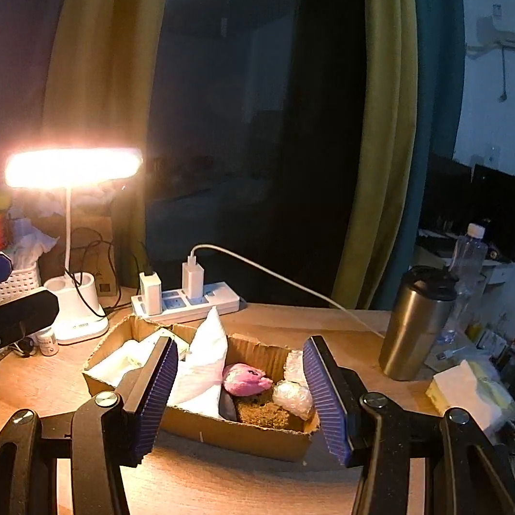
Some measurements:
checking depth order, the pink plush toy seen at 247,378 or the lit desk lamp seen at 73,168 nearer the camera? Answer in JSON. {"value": "lit desk lamp"}
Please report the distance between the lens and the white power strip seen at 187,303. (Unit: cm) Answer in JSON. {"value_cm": 50.6}
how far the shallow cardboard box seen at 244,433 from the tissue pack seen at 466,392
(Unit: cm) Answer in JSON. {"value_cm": 29.4}
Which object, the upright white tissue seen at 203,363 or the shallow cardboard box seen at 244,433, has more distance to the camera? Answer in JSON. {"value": "upright white tissue"}
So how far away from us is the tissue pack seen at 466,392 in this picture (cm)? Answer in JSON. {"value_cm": 27.7}
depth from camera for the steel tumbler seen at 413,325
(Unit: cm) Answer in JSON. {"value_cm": 34.5}
